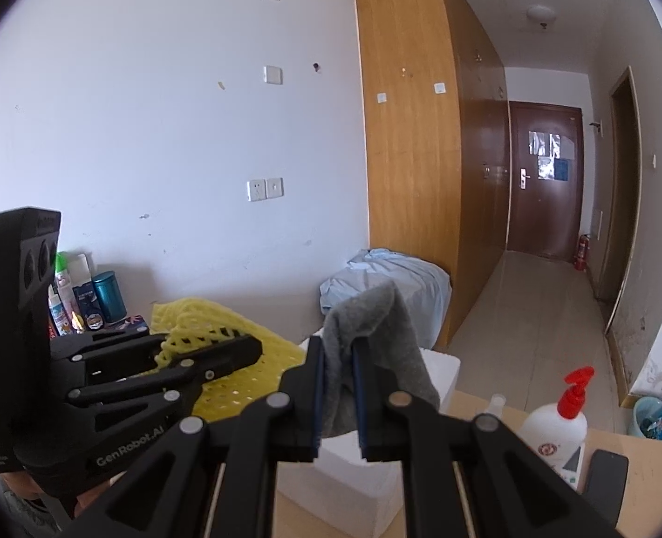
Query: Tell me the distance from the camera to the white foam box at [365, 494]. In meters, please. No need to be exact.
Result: Approximately 0.15m.
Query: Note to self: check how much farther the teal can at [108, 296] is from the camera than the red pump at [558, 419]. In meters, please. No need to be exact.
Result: Roughly 0.50m.
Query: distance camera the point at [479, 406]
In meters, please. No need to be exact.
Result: It's 0.38m away.
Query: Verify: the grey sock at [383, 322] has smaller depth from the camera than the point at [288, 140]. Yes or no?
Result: Yes.
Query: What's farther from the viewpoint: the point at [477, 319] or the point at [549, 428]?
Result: The point at [477, 319] is more distant.
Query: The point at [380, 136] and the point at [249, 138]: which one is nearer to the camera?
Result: The point at [249, 138], I think.
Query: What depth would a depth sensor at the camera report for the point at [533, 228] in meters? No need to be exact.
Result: It's roughly 3.03m from the lens.
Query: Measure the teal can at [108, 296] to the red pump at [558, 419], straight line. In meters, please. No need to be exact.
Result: 1.03m or so.
